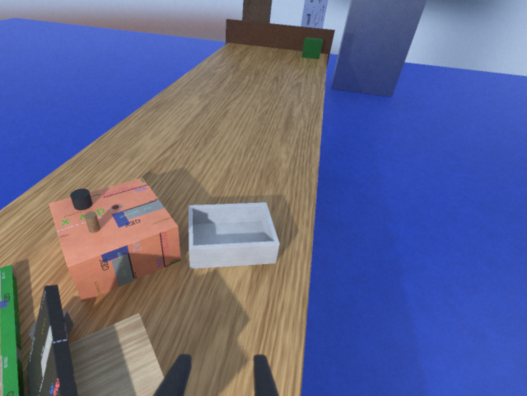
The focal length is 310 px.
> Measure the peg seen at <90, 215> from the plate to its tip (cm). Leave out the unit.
2
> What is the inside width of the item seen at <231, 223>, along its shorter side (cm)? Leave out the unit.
8
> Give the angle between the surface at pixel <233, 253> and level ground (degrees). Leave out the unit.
90
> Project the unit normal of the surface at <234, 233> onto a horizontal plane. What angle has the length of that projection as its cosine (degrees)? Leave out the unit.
90
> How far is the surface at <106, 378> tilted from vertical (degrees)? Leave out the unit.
90
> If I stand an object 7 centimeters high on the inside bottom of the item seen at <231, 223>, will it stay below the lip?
Nope
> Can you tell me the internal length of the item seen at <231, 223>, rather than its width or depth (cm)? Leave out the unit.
11
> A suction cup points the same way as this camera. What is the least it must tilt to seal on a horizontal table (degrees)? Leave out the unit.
53
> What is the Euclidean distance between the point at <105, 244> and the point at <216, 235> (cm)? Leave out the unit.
16
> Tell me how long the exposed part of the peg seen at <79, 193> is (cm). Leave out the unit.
2
